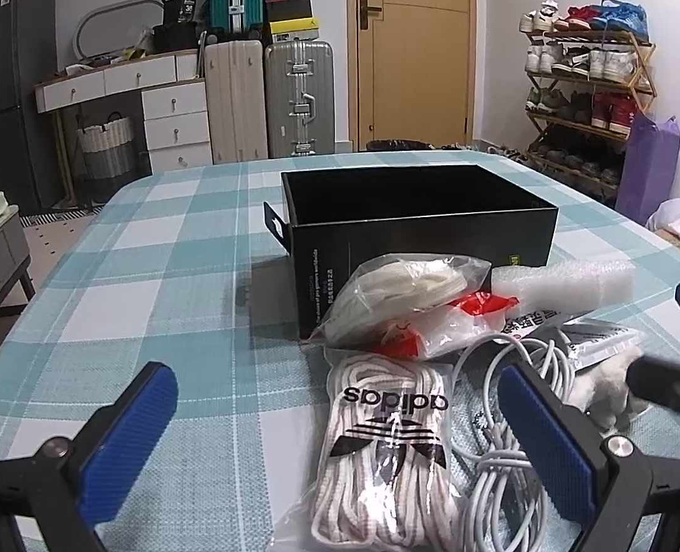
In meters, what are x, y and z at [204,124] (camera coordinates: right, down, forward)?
(-0.700, -0.771, 1.770)

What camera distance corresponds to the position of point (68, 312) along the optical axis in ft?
0.819

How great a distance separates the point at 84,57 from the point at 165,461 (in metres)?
2.531

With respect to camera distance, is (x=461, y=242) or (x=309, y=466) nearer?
(x=309, y=466)

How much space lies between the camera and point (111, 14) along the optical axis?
5.169 feet

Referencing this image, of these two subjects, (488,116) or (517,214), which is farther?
(488,116)

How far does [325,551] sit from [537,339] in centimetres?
14.7

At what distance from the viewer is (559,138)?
63.41 inches

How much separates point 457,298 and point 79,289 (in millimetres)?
301

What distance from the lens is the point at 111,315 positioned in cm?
25.0

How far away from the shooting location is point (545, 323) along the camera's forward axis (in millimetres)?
191

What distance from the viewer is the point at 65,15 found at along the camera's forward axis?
4.958 feet

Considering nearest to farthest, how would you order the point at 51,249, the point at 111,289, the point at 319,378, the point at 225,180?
the point at 319,378 → the point at 111,289 → the point at 225,180 → the point at 51,249

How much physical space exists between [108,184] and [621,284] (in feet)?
7.155

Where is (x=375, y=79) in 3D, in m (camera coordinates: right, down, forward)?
(0.233, -1.282, 2.266)

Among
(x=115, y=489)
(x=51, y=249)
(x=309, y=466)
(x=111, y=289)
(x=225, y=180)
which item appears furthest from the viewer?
(x=51, y=249)

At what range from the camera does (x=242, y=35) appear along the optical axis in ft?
5.301

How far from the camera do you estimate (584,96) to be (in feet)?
4.469

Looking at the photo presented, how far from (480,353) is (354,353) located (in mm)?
67

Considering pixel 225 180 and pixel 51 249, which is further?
pixel 51 249

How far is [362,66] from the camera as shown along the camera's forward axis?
7.232ft

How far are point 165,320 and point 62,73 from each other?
2.184 metres

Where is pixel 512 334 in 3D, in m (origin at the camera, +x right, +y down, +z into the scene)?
(0.092, 0.032, 0.188)
